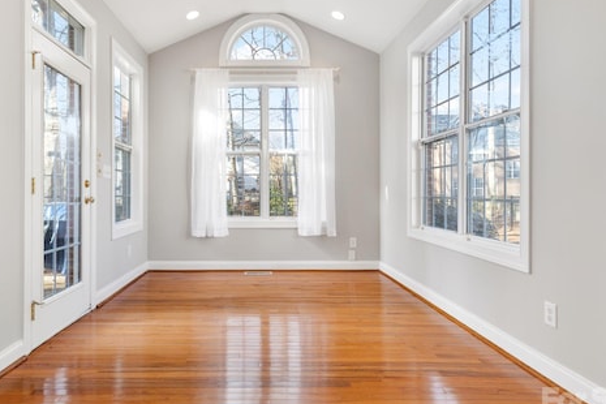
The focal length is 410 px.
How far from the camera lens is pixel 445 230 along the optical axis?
12.0 ft

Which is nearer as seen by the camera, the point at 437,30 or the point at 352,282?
the point at 437,30

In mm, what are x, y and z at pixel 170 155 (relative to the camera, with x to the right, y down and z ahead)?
(-1604, -557, 4789)

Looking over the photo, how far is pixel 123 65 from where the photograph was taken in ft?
13.3

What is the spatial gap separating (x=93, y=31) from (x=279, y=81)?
7.41 feet

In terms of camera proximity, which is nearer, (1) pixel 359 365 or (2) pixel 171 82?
(1) pixel 359 365

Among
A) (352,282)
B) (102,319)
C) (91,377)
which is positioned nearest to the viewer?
(91,377)

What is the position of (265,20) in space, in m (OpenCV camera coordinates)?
(-0.46, -2.17, 4.80)

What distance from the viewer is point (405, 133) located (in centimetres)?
424

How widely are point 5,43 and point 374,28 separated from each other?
3475mm

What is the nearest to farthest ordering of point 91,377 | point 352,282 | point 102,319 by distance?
point 91,377 < point 102,319 < point 352,282

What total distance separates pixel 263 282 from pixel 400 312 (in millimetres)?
1515

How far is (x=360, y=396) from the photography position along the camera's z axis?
201 cm

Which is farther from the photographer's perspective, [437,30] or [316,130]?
[316,130]

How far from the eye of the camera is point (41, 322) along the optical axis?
2438 mm

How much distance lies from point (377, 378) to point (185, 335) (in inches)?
50.6

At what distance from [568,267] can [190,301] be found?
2737mm

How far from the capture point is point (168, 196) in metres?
4.80

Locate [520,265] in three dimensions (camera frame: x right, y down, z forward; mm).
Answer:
(1205, 349, 2468)

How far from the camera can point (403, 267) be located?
4384 millimetres

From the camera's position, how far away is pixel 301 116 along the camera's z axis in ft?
16.0

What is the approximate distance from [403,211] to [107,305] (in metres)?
2.96

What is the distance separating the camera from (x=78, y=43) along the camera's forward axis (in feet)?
9.92
